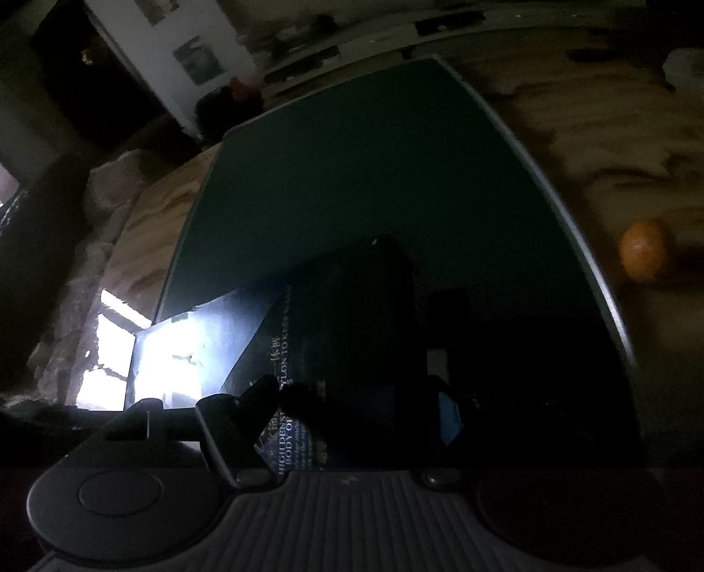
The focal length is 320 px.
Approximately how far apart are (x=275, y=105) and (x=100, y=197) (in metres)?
1.147

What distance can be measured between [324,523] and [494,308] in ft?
0.838

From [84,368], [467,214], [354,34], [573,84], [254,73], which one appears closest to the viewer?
[467,214]

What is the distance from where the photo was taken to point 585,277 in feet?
0.785

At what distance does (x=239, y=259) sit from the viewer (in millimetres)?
427

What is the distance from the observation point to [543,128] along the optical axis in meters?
0.365

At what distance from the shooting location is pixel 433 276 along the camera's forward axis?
302mm

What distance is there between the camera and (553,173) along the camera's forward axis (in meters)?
0.320

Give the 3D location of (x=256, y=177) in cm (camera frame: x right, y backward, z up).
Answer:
(-16.4, -53.1, 21.8)

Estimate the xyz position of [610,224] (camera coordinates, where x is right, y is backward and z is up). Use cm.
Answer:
(27.8, -26.0, 8.3)

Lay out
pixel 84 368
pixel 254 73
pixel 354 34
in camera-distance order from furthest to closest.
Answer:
pixel 254 73
pixel 354 34
pixel 84 368

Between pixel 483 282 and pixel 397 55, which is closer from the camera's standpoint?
pixel 483 282

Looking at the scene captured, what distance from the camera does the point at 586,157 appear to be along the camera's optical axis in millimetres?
312

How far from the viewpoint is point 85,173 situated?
1.227 meters

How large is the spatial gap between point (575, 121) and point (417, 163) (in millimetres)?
272

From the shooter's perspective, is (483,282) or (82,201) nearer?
(483,282)

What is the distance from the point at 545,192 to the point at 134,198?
1432 millimetres

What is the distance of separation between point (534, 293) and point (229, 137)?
2.521ft

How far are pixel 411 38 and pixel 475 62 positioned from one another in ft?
4.144

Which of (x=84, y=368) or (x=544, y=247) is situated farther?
(x=84, y=368)

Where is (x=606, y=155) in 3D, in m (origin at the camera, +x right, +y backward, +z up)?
(0.340, -0.301, 0.193)

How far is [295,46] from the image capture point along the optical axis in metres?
1.464

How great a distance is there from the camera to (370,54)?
4.785 feet
